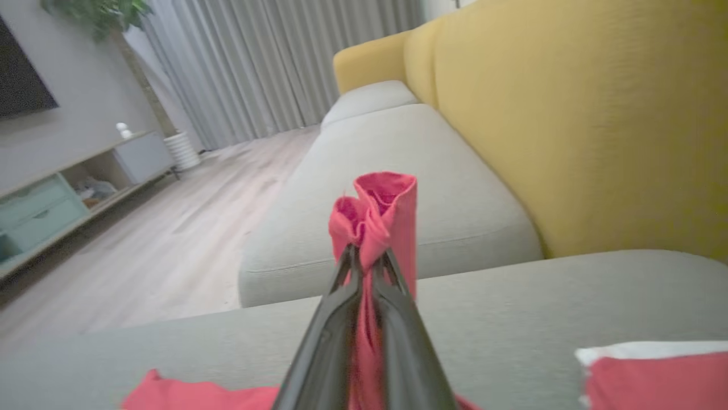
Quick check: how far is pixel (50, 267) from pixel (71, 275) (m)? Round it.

0.4

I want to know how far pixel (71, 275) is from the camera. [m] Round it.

1.5

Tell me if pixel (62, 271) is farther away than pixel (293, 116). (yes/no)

No

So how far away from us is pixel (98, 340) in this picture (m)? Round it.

0.4

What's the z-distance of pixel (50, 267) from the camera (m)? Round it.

1.6

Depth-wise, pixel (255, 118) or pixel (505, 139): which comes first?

pixel (505, 139)

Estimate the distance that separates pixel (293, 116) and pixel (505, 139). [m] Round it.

3.2

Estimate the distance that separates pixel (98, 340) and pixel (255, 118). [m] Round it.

3.5

